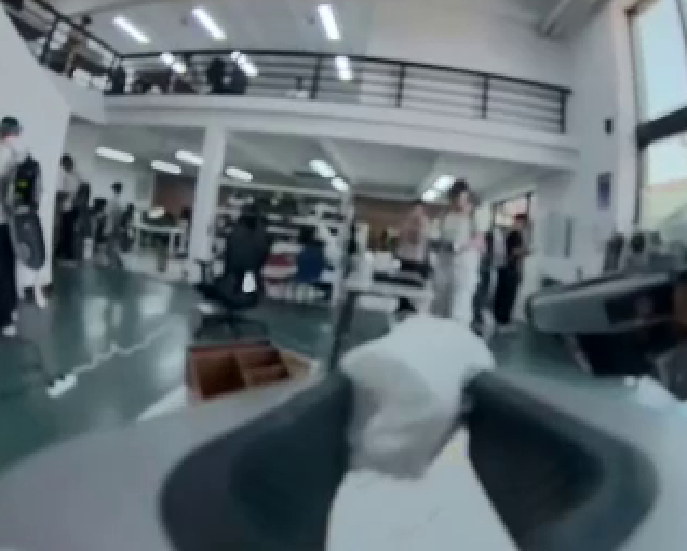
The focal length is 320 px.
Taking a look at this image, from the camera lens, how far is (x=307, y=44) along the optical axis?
6459 millimetres

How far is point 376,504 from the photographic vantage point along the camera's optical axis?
442 mm

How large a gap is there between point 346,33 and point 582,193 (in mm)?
5651

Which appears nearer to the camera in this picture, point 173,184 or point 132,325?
point 132,325

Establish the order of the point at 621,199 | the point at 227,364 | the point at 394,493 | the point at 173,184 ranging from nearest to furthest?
the point at 394,493 < the point at 227,364 < the point at 621,199 < the point at 173,184

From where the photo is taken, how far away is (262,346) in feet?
2.44

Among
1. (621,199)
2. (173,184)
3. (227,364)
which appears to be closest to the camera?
(227,364)

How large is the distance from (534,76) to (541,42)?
68.5 cm

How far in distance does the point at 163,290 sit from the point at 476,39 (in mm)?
5757

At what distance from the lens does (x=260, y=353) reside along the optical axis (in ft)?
2.34

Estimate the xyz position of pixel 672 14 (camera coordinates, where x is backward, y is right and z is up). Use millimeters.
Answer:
(-1637, 3443, 2675)

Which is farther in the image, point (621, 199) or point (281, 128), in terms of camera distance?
point (281, 128)

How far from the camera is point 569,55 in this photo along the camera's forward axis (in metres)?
3.39

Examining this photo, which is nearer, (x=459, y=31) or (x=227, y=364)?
(x=227, y=364)

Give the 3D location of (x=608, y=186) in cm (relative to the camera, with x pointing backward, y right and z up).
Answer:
(-281.4, 295.9, 90.9)

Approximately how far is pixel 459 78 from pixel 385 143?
1.48m

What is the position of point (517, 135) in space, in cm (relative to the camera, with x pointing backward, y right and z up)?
(-351.2, 221.9, 177.6)

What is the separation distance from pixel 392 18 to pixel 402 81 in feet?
3.80

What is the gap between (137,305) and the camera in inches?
140.96

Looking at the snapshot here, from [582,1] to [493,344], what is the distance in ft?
15.18

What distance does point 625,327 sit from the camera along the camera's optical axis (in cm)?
17.5

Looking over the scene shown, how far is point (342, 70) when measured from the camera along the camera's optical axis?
13.623 ft

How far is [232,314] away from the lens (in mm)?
3073
